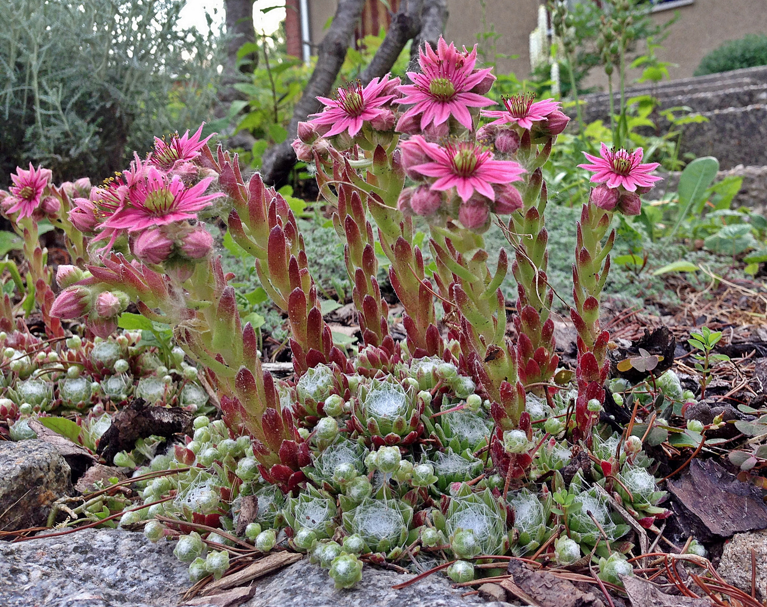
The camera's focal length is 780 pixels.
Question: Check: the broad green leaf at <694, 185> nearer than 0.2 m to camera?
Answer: no

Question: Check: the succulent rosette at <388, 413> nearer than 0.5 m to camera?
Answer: yes

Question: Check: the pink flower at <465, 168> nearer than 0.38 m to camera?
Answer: yes

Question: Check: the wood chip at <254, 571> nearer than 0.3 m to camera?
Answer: yes

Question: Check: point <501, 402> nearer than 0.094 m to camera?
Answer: no

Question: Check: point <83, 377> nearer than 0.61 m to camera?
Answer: yes

